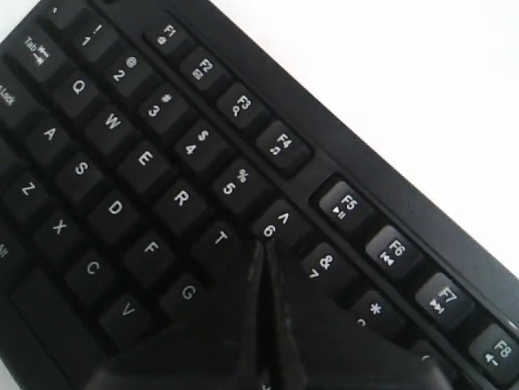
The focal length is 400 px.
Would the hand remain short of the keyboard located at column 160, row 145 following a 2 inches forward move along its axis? No
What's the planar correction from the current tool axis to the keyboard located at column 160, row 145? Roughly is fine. Move the gripper 4 centimeters to the left and 4 centimeters up.
